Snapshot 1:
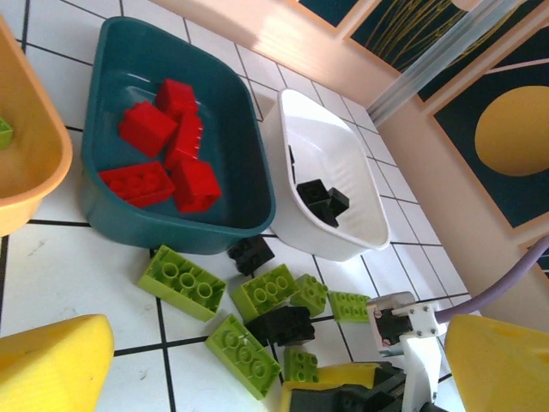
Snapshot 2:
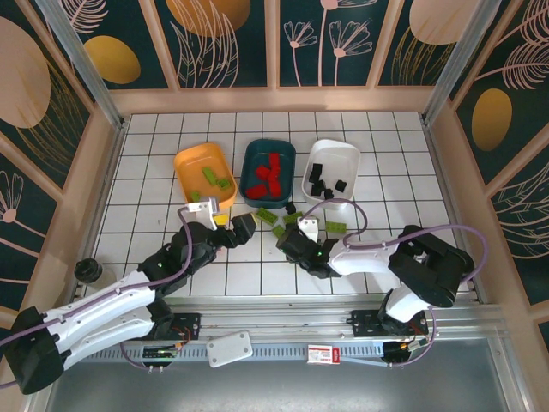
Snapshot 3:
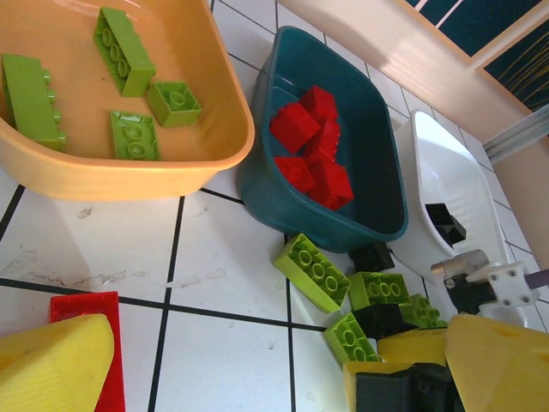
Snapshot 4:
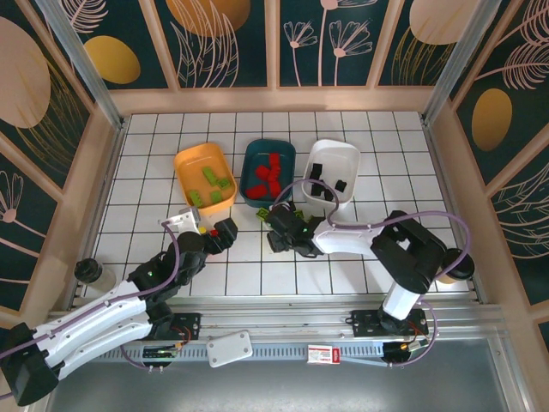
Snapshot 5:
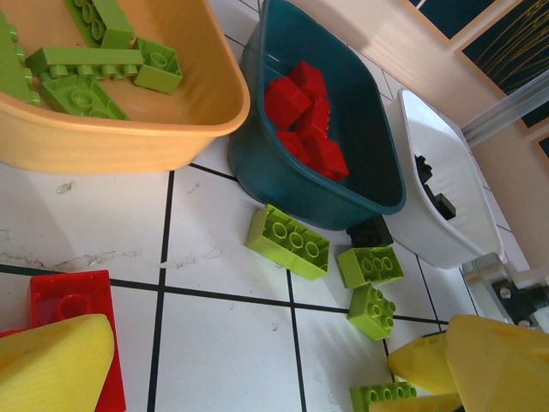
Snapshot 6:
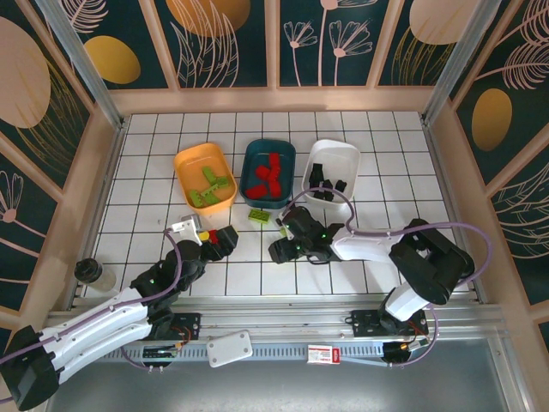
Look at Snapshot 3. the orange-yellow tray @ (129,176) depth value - 193 millimetres.
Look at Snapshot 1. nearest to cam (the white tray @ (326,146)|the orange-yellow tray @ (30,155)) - The orange-yellow tray.
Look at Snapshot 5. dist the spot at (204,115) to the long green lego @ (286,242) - 115 millimetres.
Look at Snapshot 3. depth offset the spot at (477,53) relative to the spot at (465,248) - 174 millimetres.
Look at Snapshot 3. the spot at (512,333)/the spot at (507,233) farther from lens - The spot at (507,233).
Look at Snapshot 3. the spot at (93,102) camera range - 257 millimetres.
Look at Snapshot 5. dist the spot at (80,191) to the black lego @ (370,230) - 240 millimetres.
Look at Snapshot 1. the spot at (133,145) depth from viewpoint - 332 millimetres.
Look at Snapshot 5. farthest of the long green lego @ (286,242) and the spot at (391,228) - The spot at (391,228).
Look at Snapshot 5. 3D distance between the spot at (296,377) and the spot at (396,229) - 208 millimetres.
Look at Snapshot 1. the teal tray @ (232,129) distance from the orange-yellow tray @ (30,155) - 210 millimetres.
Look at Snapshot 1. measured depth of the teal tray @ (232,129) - 402 millimetres.
